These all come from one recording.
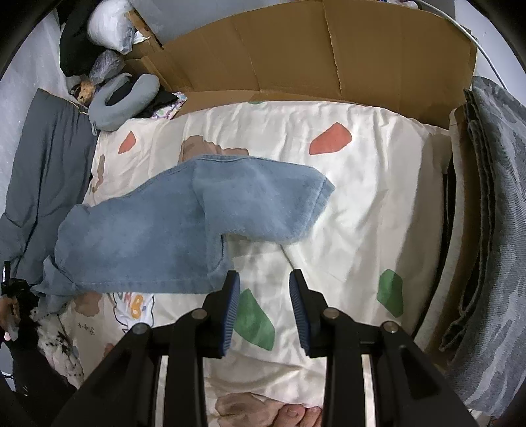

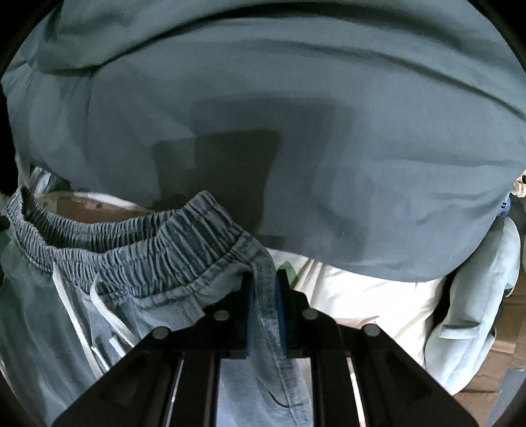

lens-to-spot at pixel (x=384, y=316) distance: 17.3 centimetres
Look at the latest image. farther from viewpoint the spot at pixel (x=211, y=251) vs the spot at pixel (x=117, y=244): the spot at pixel (x=117, y=244)
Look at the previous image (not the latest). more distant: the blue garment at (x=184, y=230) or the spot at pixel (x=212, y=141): the spot at pixel (x=212, y=141)
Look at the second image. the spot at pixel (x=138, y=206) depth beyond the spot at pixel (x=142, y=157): 4.7 centimetres
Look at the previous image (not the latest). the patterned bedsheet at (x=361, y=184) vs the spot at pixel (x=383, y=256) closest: the spot at pixel (x=383, y=256)
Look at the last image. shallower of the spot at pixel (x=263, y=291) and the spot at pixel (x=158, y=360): the spot at pixel (x=158, y=360)
